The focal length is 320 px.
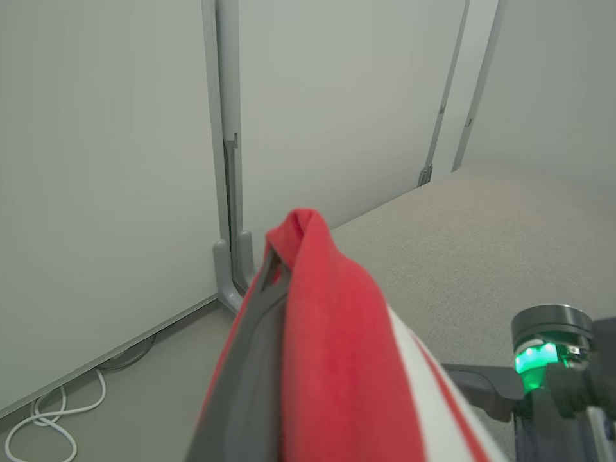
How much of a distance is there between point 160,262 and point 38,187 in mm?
279

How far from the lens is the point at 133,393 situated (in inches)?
27.37

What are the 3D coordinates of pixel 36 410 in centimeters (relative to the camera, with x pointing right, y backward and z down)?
(-56.8, -63.4, 37.7)

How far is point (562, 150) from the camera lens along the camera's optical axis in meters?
1.120

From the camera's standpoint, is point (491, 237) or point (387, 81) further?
point (387, 81)

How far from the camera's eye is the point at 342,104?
915 mm

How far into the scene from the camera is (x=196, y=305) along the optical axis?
833 mm

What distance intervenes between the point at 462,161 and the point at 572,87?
0.477 metres

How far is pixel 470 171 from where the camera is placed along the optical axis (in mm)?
1028

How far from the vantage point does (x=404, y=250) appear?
1.880 ft

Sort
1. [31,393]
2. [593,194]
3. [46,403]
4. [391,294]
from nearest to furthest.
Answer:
[391,294], [31,393], [46,403], [593,194]

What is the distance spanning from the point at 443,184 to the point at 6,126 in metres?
0.940

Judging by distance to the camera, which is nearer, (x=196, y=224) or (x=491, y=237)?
(x=491, y=237)

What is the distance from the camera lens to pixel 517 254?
1.871 ft

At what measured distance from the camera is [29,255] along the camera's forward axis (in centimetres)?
50.6

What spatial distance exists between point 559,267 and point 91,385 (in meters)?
0.983

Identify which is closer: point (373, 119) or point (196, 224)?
point (196, 224)

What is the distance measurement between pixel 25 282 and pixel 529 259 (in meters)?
0.876

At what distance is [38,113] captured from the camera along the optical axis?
1.451 ft

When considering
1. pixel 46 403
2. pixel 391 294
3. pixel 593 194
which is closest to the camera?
pixel 391 294

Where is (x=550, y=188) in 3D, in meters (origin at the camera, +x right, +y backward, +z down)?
(0.699, -0.893, -0.121)

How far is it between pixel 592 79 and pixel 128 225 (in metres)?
1.429

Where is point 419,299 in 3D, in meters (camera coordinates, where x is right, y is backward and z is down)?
(0.164, -0.467, 0.100)
